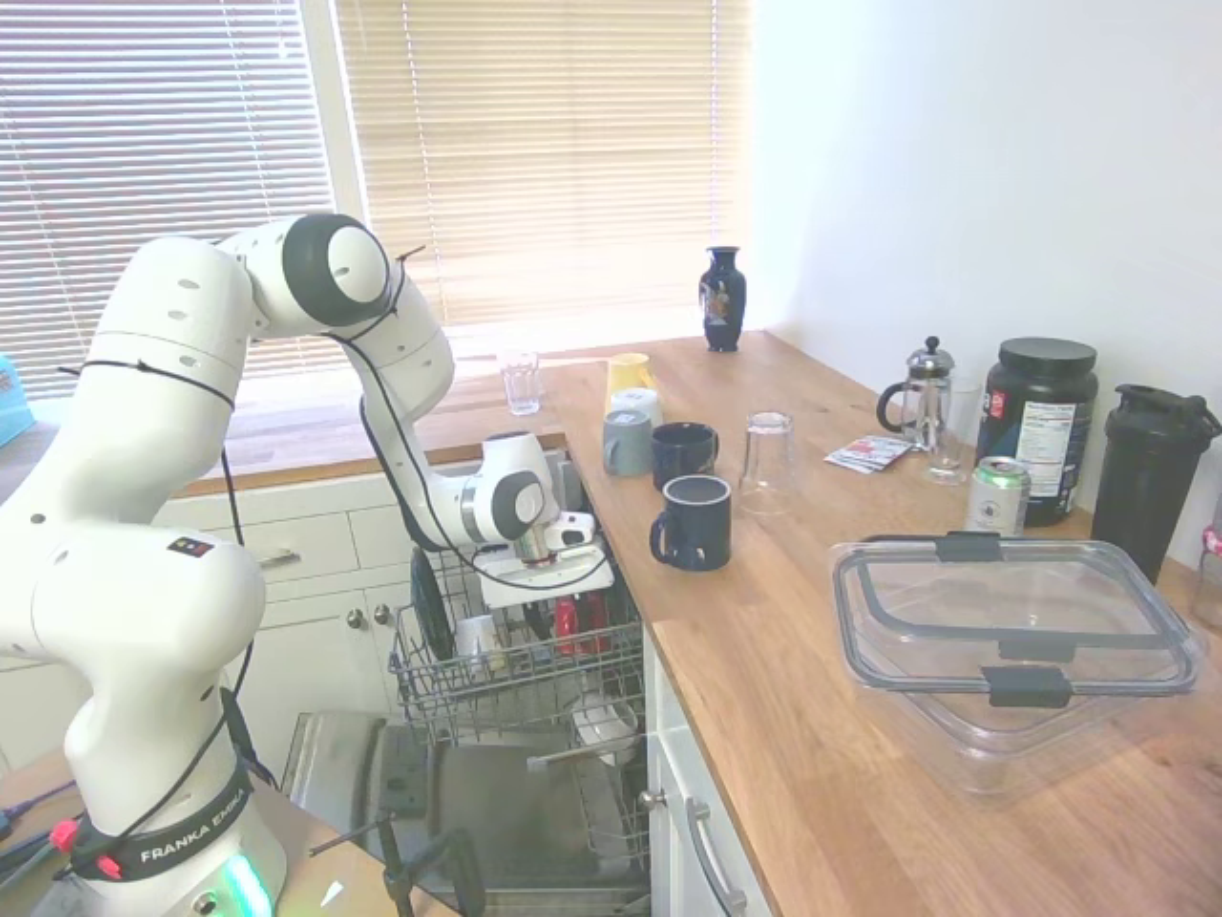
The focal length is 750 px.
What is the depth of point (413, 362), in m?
0.803
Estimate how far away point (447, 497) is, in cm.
96.8
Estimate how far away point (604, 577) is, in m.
1.092
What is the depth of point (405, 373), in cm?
80.7
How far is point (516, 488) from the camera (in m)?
0.953
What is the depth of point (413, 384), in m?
0.816
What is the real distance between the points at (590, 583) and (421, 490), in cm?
29.3
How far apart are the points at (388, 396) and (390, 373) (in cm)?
4.0
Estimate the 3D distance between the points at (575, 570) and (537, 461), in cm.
17.3
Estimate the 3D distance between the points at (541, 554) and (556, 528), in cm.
4.9
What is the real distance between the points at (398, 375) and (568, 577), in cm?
42.4
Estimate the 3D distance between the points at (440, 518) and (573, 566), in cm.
22.4
